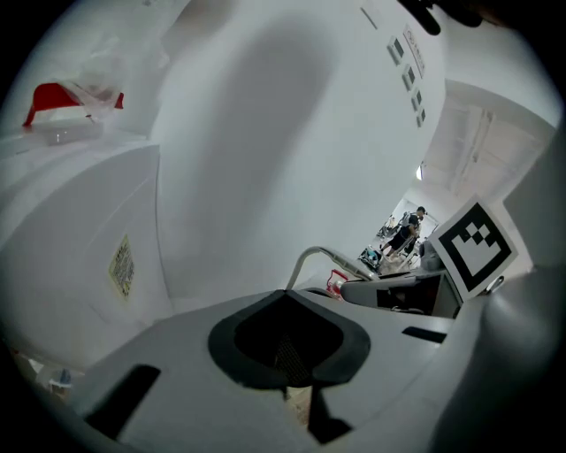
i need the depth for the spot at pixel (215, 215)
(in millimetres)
Roughly 289 mm from the viewpoint.
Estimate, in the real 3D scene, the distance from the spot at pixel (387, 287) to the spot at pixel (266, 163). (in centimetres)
About 29.9 cm apart.
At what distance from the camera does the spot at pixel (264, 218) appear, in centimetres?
Maybe 36.1 cm.
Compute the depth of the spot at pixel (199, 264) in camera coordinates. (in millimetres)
The spot at pixel (199, 264) sits about 339 mm away.
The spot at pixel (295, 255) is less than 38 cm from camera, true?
no
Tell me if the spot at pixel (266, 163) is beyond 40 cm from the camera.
no
